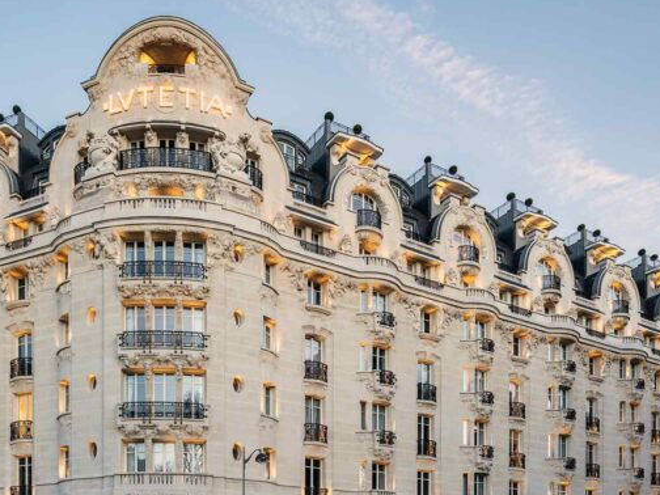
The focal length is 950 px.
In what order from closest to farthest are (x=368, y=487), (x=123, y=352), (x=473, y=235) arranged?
(x=123, y=352) < (x=368, y=487) < (x=473, y=235)

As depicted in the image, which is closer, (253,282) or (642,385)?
(253,282)

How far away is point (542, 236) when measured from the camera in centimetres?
6350

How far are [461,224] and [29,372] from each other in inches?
1061

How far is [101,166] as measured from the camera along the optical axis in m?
43.5

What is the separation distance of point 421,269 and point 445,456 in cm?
1082

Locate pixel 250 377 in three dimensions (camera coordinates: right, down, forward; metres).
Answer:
(-3.67, 6.02, 43.43)

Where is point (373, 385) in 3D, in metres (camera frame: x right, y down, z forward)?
(2.28, 7.26, 49.77)

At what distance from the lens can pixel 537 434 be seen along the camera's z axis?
59.5 metres

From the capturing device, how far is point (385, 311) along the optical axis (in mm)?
51613

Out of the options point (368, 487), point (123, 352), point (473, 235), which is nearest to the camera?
point (123, 352)

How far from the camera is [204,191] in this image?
143ft

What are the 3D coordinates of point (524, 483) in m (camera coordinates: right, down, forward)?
(11.80, 14.41, 58.04)

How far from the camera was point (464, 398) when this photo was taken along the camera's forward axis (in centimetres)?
5517

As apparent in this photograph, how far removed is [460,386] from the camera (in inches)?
2179

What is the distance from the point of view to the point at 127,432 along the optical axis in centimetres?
4015

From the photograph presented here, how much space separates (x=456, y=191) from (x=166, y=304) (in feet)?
80.8

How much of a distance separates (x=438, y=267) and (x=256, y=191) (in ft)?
48.3

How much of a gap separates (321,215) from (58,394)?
1633 cm

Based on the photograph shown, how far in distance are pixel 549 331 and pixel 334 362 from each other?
60.6 ft

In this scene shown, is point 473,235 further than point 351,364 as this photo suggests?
Yes

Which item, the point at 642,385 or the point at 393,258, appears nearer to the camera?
the point at 393,258

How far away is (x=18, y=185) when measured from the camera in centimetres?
4981
